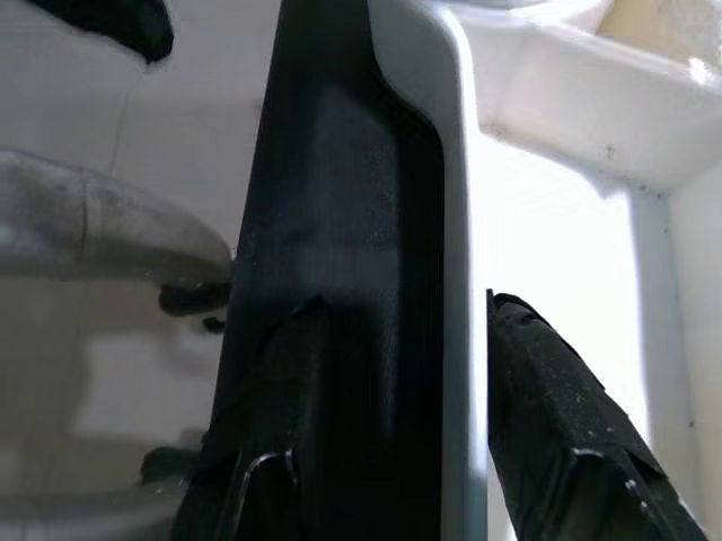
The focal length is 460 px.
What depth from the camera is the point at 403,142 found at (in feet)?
0.456

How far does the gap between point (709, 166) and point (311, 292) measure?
0.144 m

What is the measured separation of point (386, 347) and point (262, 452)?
5.0 cm

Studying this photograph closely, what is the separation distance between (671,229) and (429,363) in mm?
122

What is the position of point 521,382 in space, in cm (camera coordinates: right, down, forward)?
(2.5, 1.8, 7.2)

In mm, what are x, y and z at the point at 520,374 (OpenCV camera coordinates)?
(26, 17, 73)

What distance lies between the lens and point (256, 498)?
0.198 ft

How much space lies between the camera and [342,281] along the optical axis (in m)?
0.123

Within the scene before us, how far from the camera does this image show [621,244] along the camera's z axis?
163 millimetres

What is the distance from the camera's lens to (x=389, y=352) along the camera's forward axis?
108 mm

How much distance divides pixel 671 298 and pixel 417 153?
105mm

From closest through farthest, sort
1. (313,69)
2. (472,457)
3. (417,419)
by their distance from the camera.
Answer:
(472,457) < (417,419) < (313,69)

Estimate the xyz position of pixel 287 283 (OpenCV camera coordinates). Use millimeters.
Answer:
(-20, 4, 122)

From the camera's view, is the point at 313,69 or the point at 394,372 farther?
the point at 313,69

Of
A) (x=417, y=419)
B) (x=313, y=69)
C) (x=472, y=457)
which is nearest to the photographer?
(x=472, y=457)

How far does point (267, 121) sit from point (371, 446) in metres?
0.100

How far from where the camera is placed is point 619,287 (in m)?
0.158

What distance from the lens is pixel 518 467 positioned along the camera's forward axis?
0.236ft

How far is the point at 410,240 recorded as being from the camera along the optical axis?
0.420 feet

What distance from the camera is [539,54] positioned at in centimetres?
13.7

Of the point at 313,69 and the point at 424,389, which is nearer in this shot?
the point at 424,389

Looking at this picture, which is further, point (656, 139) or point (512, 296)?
point (656, 139)

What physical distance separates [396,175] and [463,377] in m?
0.074
